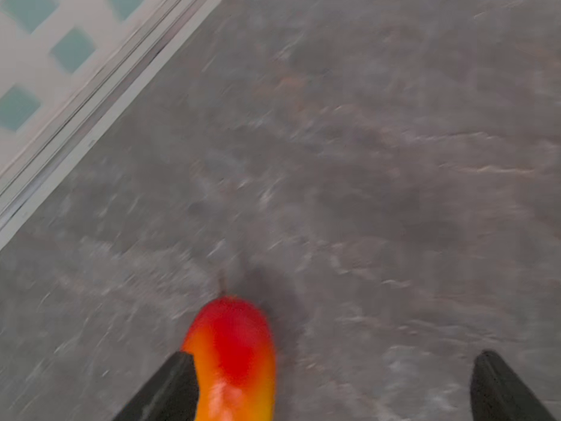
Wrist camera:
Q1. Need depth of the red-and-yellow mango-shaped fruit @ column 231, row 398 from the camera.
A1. 19.5 centimeters

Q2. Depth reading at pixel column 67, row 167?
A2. 29.1 centimeters

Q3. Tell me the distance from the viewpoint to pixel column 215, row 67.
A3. 29.5 centimeters

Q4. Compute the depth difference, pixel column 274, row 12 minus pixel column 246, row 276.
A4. 4.8 centimeters

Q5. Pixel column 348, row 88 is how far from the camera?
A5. 27.5 centimeters

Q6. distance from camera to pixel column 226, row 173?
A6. 27.3 centimeters

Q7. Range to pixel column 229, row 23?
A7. 30.4 centimeters

